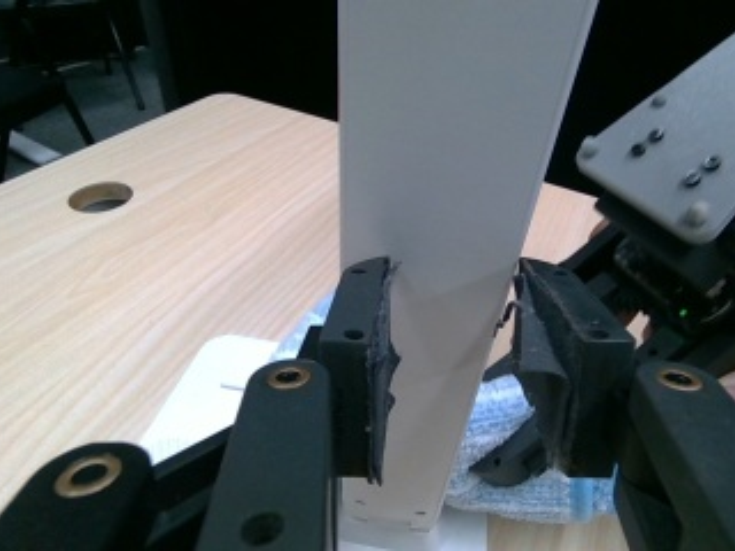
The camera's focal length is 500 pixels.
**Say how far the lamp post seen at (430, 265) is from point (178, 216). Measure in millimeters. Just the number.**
359

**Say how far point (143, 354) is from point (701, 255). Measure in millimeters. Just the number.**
298

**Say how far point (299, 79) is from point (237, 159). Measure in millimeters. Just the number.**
828

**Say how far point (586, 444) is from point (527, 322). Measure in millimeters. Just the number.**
24

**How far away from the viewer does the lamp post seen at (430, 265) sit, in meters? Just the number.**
0.114

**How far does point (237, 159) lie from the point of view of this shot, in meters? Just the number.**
0.504

